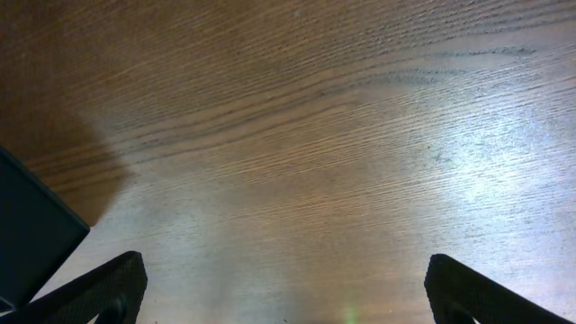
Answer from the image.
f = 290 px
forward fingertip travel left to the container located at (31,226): 0.12 m
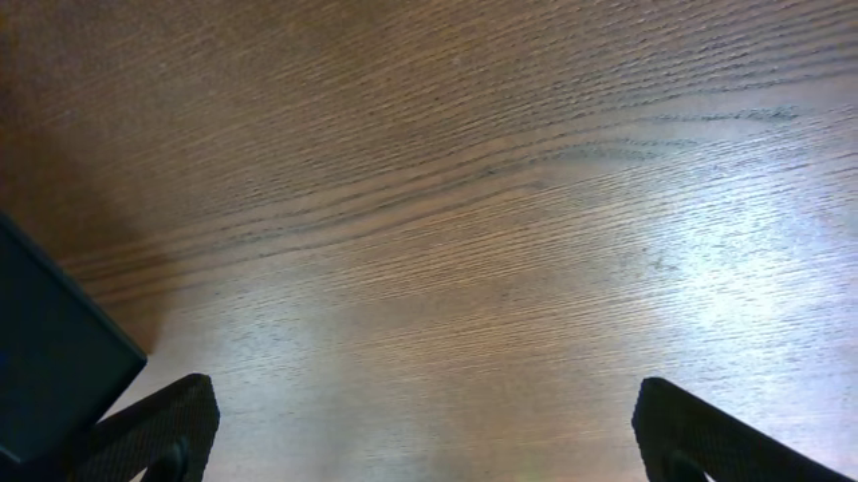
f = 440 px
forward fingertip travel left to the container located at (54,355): 0.12 m
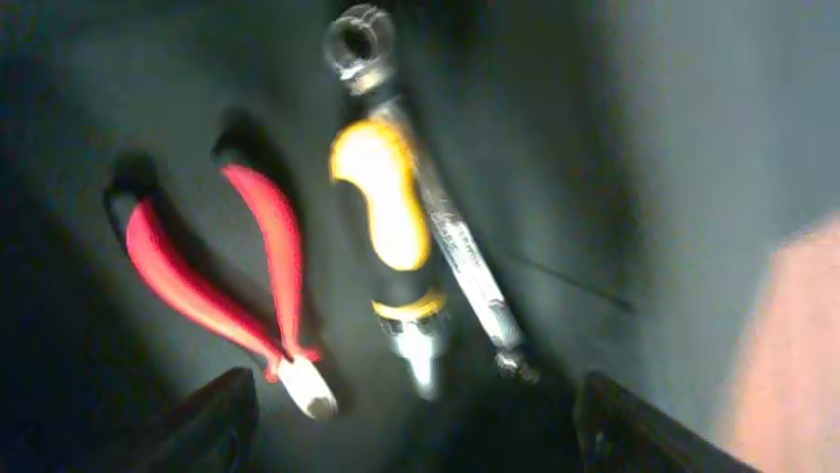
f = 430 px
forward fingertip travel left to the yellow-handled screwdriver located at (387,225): 0.06 m
